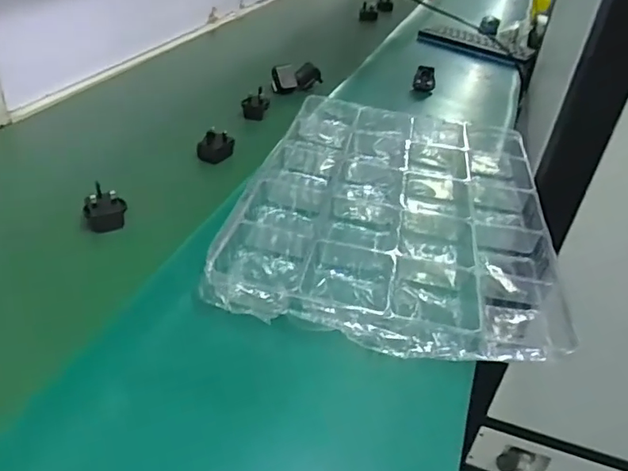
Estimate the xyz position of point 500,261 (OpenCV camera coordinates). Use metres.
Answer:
(0.239, 0.033, 0.683)

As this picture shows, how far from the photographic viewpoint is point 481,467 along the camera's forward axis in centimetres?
109.0

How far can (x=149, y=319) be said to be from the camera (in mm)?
550

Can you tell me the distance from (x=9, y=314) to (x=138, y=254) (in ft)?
0.624

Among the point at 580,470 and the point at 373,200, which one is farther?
the point at 580,470

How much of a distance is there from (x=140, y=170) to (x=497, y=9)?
1.717m

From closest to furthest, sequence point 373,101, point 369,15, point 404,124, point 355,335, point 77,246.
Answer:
point 355,335 → point 77,246 → point 404,124 → point 373,101 → point 369,15

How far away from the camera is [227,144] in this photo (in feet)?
2.617

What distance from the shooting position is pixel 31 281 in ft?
2.523

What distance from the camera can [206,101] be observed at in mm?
877

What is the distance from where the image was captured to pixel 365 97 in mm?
1019

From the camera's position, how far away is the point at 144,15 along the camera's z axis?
45.10 inches

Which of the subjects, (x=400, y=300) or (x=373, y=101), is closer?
(x=400, y=300)

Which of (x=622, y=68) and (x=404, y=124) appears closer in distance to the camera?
(x=622, y=68)

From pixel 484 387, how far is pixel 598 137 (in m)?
0.479

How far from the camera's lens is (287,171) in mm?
762

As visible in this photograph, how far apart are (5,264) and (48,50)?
14.34 inches

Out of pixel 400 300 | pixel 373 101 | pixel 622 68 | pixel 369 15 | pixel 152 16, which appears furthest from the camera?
pixel 369 15

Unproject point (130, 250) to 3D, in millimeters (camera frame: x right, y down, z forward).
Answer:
(-279, 24, 811)

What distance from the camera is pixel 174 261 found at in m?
0.591

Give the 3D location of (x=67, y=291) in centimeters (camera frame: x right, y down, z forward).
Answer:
(-36.3, 8.2, 78.3)

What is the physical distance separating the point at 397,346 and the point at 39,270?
0.554 m

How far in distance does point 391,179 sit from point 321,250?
196 millimetres
